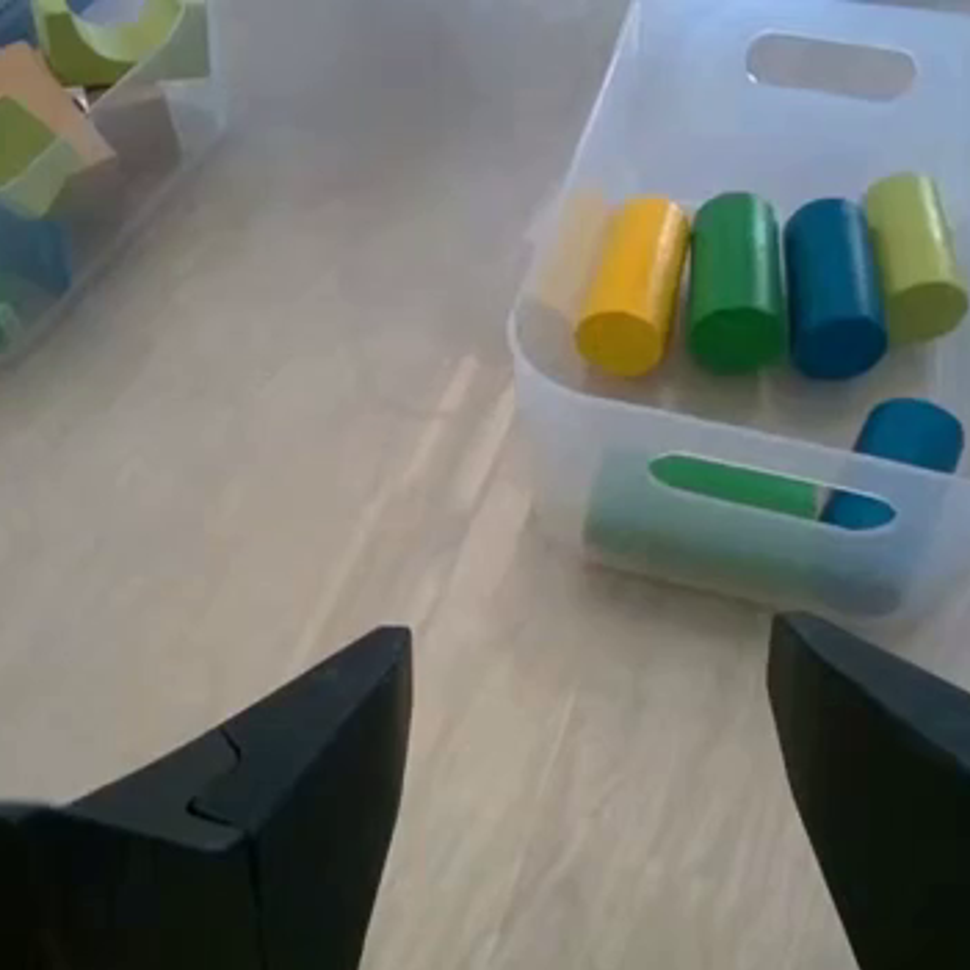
Estimate the distance from the camera to the yellow cylinder located at [631, 294]. Use centimeters. Number only.

28.8

What distance separates the green cylinder located at [736, 330] from the camera in centimeters? Number only.

28.8

Determine the physical width of the yellow cylinder located at [631, 294]. Use centimeters. Number only.

2.7

What's the camera's distance to the blue cylinder located at [830, 250] in centimeters? Number only.

29.7

Would the blue cylinder located at [830, 250] go between two walls 5.1 centimeters apart?

yes

I'm curious how wide the green cylinder located at [736, 330] is. Use centimeters. Number only.

2.9

